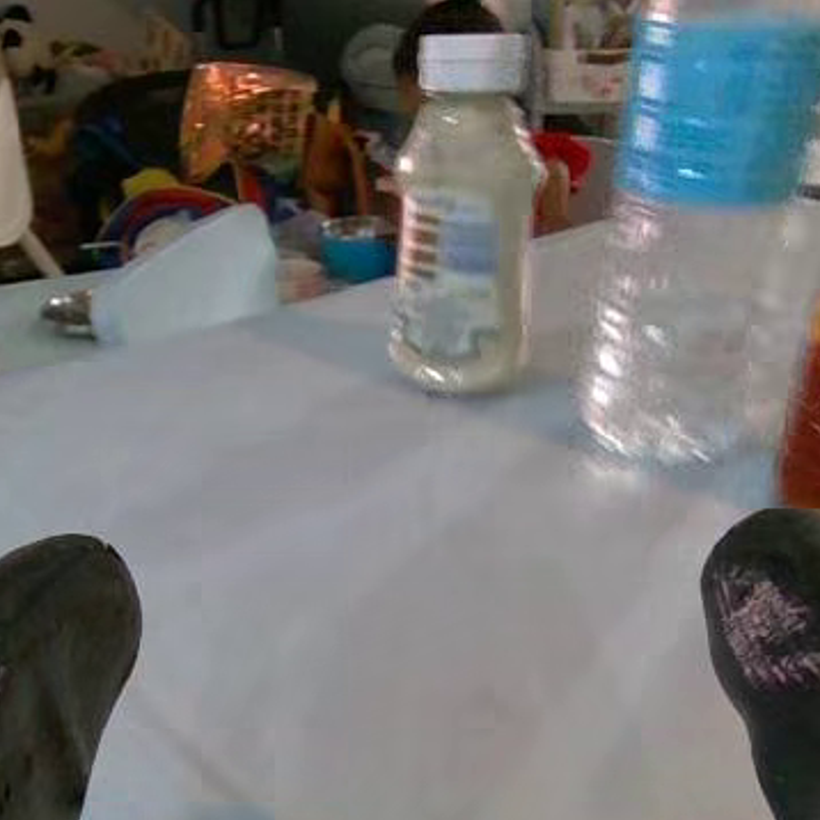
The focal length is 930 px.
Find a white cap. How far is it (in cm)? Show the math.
Location: (456, 62)
Endpoints: (420, 62), (525, 62)
Apparent size = 525 - 420 = 105 px
Physical size ≈ 4.1 cm
Distance = focal length · physical size / apparent size = 930 · 4.1 / 105 = 36.3 cm
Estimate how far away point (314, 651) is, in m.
0.25
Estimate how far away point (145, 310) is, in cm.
98.2
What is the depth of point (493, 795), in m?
0.21
